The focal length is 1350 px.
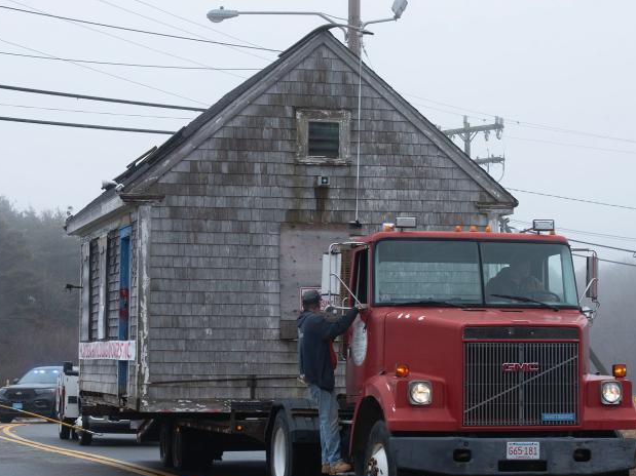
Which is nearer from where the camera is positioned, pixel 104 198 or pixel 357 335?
pixel 357 335

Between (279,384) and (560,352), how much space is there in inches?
256

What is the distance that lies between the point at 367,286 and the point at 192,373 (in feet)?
17.2

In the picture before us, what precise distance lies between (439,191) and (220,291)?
342 cm

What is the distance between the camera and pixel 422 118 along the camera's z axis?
1884cm

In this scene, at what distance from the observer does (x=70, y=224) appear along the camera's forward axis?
75.8ft

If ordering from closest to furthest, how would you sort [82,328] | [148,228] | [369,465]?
[369,465] → [148,228] → [82,328]

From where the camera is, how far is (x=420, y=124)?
61.9ft

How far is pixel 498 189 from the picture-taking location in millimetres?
19081

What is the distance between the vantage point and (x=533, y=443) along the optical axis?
36.4 ft

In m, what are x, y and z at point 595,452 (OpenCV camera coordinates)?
(2.32, 1.80, 11.17)

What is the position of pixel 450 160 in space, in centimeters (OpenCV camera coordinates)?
(185, -108, 1877)

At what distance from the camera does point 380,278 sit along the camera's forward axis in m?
12.5

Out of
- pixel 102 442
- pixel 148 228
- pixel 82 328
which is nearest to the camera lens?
pixel 148 228

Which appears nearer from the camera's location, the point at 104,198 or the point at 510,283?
the point at 510,283

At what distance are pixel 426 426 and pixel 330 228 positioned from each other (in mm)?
7216

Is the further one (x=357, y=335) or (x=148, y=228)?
(x=148, y=228)

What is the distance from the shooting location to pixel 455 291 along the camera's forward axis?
1219cm

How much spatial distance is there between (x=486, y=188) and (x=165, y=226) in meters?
4.56

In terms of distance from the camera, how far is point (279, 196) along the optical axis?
18102 millimetres

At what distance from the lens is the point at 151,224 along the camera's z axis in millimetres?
17477

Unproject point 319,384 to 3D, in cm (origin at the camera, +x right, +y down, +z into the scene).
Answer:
(1, 142, 1301)

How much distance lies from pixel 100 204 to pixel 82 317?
311 cm
